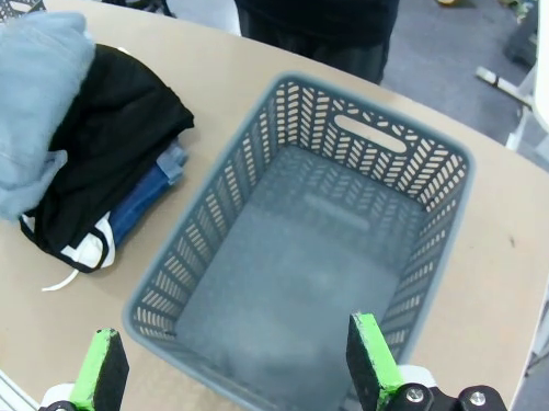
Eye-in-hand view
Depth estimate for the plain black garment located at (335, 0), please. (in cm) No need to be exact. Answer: 59 centimetres.
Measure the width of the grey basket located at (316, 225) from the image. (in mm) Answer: 221 millimetres.
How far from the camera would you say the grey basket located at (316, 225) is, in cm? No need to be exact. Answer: 46 centimetres.
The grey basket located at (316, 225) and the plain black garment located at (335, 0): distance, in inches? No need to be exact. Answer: 16 inches.
